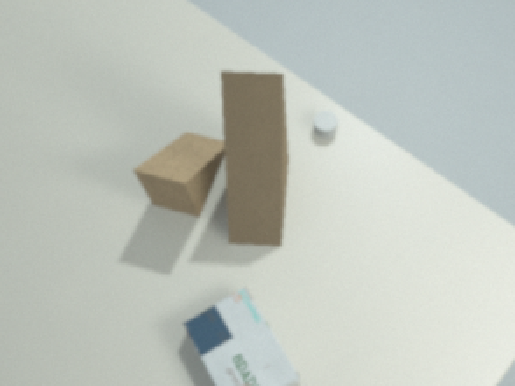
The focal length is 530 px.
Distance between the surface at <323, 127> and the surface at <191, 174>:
179 mm
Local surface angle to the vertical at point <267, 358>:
90°
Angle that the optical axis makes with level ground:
61°
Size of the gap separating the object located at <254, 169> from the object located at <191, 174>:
19 mm
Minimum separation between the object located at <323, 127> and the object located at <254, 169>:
50 mm
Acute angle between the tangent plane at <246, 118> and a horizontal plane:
54°
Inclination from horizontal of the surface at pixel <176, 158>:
37°
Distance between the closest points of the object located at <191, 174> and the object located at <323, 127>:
105 mm
